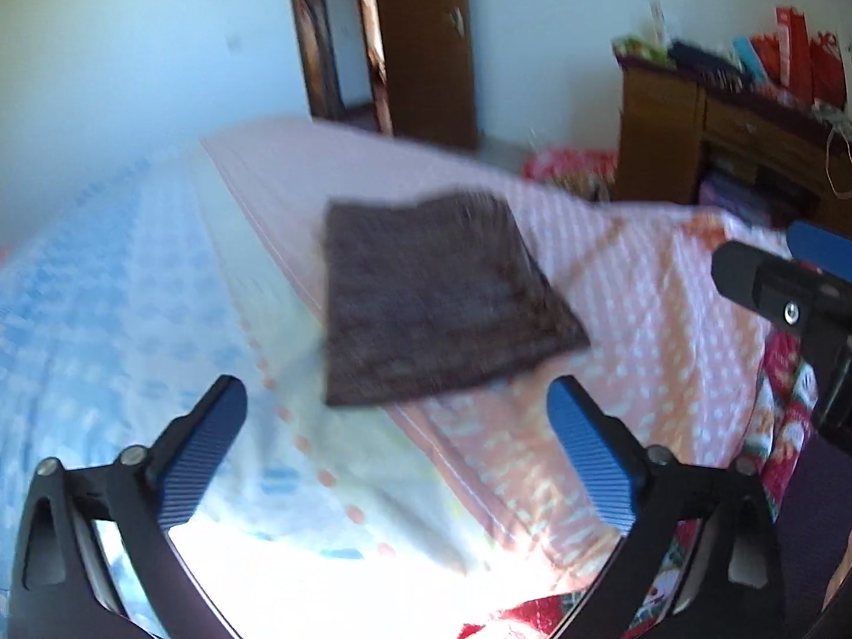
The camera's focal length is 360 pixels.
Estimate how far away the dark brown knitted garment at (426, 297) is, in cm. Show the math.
Actual size ≈ 19.2 cm
Opposite edges: (325, 307), (551, 286)
Size in pixels = sqrt((551 - 325)^2 + (307 - 286)^2) = 227 px
Depth = focal length * actual size / size in pixels = 360 * 19.2 / 227 = 30.4 cm
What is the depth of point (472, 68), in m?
2.02
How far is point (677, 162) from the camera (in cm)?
88.7
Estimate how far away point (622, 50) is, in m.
0.88
